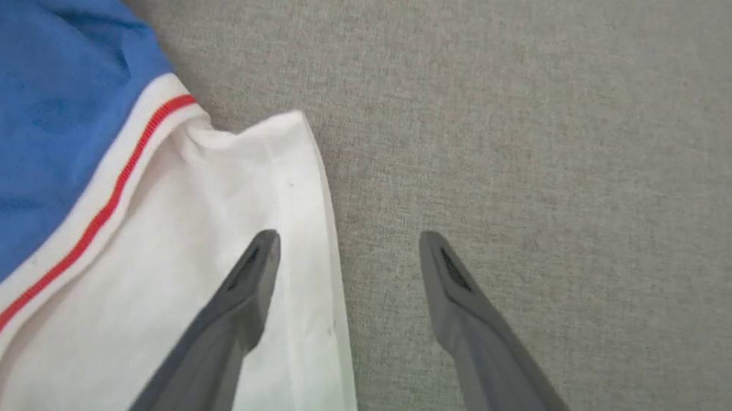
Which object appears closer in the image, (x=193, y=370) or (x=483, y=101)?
(x=193, y=370)

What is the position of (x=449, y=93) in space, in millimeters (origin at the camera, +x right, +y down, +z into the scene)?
(41, -55, 183)

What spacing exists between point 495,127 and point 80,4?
7.49 inches

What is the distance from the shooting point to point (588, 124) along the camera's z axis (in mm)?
185

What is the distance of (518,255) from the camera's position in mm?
159

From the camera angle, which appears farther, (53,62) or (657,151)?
(657,151)

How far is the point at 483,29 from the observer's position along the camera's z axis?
0.200m

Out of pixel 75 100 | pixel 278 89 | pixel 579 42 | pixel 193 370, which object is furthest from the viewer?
pixel 579 42

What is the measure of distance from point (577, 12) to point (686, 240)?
137 millimetres

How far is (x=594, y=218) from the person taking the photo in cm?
16.7

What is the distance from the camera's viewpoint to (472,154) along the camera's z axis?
6.76 inches

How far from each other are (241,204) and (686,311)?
7.66 inches

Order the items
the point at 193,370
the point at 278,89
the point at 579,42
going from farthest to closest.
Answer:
the point at 579,42 → the point at 278,89 → the point at 193,370

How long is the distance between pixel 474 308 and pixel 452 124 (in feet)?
0.368

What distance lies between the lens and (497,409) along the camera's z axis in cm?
6.5

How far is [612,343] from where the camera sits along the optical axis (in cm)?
15.2

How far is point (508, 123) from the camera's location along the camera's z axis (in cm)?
18.0

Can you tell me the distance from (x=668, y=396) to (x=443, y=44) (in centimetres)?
19.0

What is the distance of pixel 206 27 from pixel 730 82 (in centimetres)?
28.9

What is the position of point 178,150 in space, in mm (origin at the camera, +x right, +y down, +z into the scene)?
(-72, -21, 139)

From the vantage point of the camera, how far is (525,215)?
0.164m

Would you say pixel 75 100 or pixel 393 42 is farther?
pixel 393 42

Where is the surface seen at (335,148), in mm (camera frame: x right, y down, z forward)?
(-14, -26, 165)
